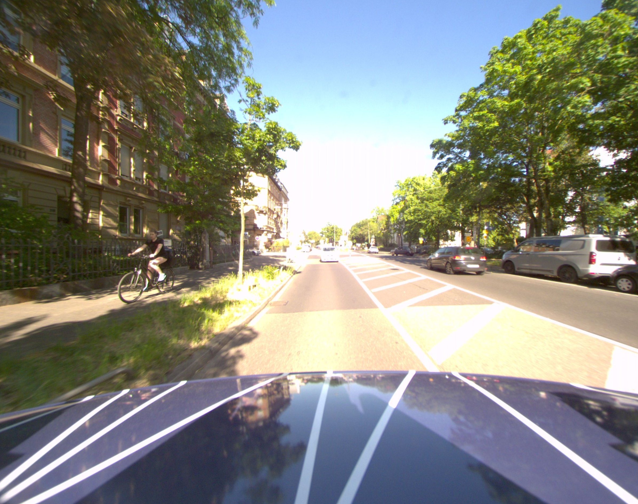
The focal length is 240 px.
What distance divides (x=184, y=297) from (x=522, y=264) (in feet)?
49.1

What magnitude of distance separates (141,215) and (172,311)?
1422 cm

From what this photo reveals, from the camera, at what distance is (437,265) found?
13573 millimetres

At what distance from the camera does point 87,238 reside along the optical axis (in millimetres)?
7224

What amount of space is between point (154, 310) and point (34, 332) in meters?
1.76

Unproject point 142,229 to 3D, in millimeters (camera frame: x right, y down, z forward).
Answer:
(-11481, -1470, 16443)

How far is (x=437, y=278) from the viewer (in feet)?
35.5

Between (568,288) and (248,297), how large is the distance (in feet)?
35.7

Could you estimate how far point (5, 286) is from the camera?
5565mm

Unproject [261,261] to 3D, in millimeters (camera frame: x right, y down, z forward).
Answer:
(-5108, 834, 21993)

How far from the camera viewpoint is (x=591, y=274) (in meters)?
8.83

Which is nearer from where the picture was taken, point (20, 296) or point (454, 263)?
point (20, 296)

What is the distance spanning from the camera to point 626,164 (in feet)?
50.2

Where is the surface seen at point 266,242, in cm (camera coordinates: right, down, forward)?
(-997, -176, 4726)

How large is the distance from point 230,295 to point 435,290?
639 centimetres

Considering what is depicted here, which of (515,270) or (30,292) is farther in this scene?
(515,270)

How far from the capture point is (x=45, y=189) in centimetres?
1118

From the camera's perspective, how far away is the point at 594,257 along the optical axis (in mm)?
8782

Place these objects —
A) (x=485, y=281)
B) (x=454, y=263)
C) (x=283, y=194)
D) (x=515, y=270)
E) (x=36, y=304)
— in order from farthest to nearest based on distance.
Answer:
(x=283, y=194) → (x=515, y=270) → (x=454, y=263) → (x=485, y=281) → (x=36, y=304)

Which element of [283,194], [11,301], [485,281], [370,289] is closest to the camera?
[11,301]

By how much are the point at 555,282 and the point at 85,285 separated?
1625 centimetres

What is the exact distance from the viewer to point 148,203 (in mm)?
16703

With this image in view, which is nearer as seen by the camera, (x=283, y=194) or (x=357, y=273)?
(x=357, y=273)
